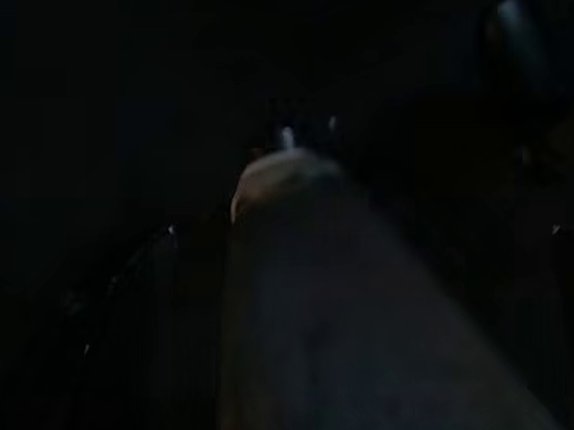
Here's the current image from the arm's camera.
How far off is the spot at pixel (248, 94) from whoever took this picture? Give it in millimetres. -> Estimated at 588 millimetres.
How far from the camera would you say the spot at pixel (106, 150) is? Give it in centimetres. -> Around 59.8 centimetres.
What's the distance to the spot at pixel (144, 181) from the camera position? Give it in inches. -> Roughly 23.8 inches from the viewpoint.
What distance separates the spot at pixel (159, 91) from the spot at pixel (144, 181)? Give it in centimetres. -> About 8.6 centimetres apart.
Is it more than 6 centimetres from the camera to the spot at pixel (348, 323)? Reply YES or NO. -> YES.
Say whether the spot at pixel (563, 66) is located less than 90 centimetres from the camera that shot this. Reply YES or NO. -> YES.
